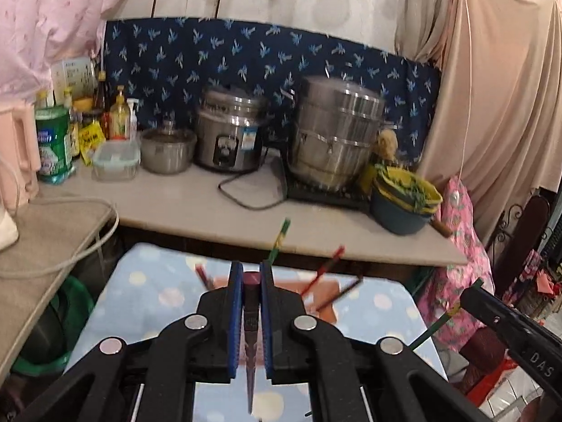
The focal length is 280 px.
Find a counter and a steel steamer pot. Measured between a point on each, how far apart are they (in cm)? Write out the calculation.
Counter: pixel (197, 210), depth ≈ 71.4 cm
Steel steamer pot: pixel (336, 137), depth ≈ 74.6 cm
Offset in the image plane ≈ 43.0 cm
Depth offset = 74.6 − 71.4 = 3.2 cm
Straight-line distance = √(offset in the image plane² + depth offset²) = √(43.0² + 3.2²) = 43.1 cm
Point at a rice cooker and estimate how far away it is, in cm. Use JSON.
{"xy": [228, 137], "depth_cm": 84.7}
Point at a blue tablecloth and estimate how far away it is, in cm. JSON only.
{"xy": [155, 287], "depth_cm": 49.3}
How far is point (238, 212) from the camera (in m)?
0.739
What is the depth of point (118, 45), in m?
0.964
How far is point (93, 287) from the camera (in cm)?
69.7
